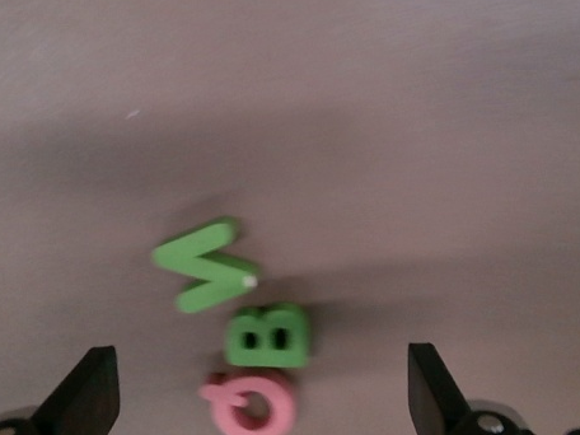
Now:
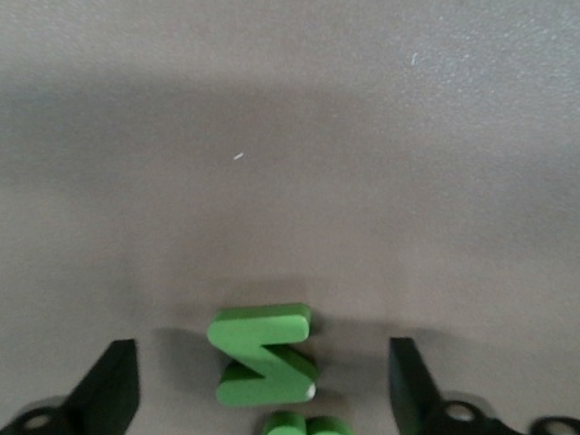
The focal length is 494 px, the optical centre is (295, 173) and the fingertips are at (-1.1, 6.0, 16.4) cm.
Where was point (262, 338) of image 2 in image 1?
[196, 249]
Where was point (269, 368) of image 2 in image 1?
[211, 273]
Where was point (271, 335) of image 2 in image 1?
[202, 245]
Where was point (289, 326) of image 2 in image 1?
[215, 234]
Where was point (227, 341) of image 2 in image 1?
[168, 260]
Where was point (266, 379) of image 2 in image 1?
[213, 282]
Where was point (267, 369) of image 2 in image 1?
[210, 274]
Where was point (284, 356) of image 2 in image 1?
[220, 261]
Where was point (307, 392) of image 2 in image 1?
[245, 282]
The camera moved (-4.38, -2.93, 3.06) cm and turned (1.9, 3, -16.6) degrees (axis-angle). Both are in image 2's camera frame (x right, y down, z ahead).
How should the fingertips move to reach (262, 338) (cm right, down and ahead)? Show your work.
Match in image 1: (196, 249)
Lens distortion: small
Corrected for the turn = (196, 249) rotated by (-1.9, -3, 16.6) degrees = (148, 231)
Parallax in x = 148 - 262 = -114 px
Pixels from centre = 148 - 295 = -147 px
Depth = (focal length · move right - pixels from centre · move ahead) / parallax = (494 · (-4.38) - (-147) · 3.06) / (-114) = (-2163.72 - (-449.82)) / (-114) = -1713.9 / (-114) = 15.0 cm
Right of the camera = (x - centre x) · depth / focal length = (262 - 295) · 15.0 / 494 = -1.0 cm
Down from the camera = (y - centre y) · depth / focal length = (338 - 173) · 15.0 / 494 = 5.0 cm
Offset = (right, down, depth) - fingertips = (-1.0, 5.0, 15.0) - (-1.1, 6.0, 16.4) = (0.1, -1.0, -1.4) cm
Is that point where the fingertips would close? maybe
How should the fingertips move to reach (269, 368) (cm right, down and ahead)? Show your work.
Match in image 1: (211, 273)
Lens distortion: small
Corrected for the turn = (211, 273) rotated by (-1.9, -3, 16.6) degrees = (156, 259)
Parallax in x = 156 - 269 = -113 px
Pixels from centre = 156 - 295 = -139 px
Depth = (focal length · move right - pixels from centre · move ahead) / parallax = (494 · (-4.38) - (-139) · 3.06) / (-113) = (-2163.72 - (-425.34)) / (-113) = -1738.38 / (-113) = 15.4 cm
Right of the camera = (x - centre x) · depth / focal length = (269 - 295) · 15.4 / 494 = -0.8 cm
Down from the camera = (y - centre y) · depth / focal length = (368 - 173) · 15.4 / 494 = 6.1 cm
Offset = (right, down, depth) - fingertips = (-0.8, 6.1, 15.4) - (-1.1, 6.0, 16.4) = (0.3, 0.1, -1.0) cm
Is that point where the fingertips would close? yes
